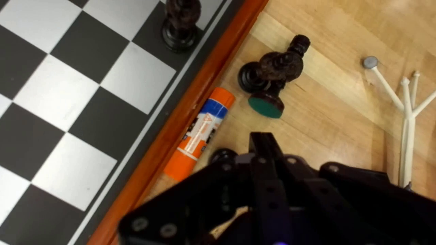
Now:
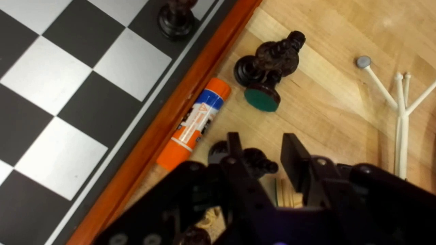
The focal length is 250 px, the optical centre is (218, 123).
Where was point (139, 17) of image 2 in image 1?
[143, 31]
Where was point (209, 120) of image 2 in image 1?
[213, 129]
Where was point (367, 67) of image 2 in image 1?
[374, 68]
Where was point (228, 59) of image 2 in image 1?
[232, 66]
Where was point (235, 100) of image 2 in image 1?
[239, 107]
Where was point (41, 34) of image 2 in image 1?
[49, 53]
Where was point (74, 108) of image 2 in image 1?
[83, 123]
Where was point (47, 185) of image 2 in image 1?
[62, 198]
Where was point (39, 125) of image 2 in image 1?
[52, 141]
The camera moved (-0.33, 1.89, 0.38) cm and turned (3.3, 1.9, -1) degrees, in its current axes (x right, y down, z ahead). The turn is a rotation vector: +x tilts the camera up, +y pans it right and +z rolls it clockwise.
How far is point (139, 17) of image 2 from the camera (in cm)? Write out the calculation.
Match in image 1: (143, 31)
Lens distortion: small
Corrected for the turn = (143, 31) rotated by (-3.3, -1.9, 1) degrees = (137, 45)
Disparity in y = 45 - 17 = 28 px
Pixels from centre = 45 - 123 = -78 px
Depth = (focal length * move down - pixels from centre * move ahead) / disparity = (250 * 1.89 - (-78) * 0.38) / 28 = (472.5 - (-29.64)) / 28 = 502.14 / 28 = 17.9 cm
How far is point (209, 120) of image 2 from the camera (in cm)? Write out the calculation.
Match in image 1: (213, 129)
Lens distortion: small
Corrected for the turn = (213, 129) rotated by (-3.3, -1.9, 1) degrees = (204, 143)
Disparity in y = 143 - 120 = 23 px
Pixels from centre = 143 - 123 = 20 px
Depth = (focal length * move down - pixels from centre * move ahead) / disparity = (250 * 1.89 - 20 * 0.38) / 23 = (472.5 - 7.6) / 23 = 464.9 / 23 = 20.2 cm
